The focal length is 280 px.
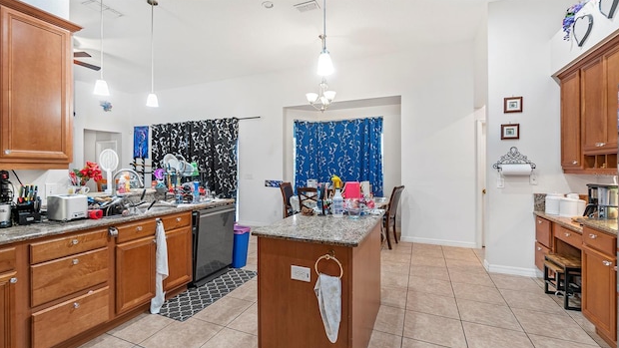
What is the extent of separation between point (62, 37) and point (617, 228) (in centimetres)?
418

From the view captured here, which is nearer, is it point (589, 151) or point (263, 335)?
point (263, 335)

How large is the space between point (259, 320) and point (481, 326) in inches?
69.1

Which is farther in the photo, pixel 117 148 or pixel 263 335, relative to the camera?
pixel 117 148

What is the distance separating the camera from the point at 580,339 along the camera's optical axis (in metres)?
2.05

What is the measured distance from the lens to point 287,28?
12.7 ft

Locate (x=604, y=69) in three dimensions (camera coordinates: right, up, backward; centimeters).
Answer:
(252, 89, -244)

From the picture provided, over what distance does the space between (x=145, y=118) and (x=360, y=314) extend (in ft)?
23.1

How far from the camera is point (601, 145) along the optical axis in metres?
2.47

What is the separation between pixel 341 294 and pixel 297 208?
3.64ft

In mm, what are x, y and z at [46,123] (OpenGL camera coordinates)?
(-1970, 381, -2079)

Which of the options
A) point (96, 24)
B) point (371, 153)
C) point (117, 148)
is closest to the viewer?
point (96, 24)

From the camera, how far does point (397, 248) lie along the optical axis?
4.30 meters

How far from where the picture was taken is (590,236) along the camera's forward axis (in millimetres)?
2128

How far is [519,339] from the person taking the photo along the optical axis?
2072 mm

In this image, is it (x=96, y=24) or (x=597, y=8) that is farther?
(x=96, y=24)

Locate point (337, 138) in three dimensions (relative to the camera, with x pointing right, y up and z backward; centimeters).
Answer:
(55, 70, -552)

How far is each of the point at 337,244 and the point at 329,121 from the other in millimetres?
4371

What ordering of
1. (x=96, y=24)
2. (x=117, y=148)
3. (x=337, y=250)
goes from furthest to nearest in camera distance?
(x=117, y=148) → (x=96, y=24) → (x=337, y=250)

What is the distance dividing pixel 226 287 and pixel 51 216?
162cm

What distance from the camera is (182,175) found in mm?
3397

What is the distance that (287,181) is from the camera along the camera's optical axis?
18.4ft

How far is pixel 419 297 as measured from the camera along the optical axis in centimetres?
272
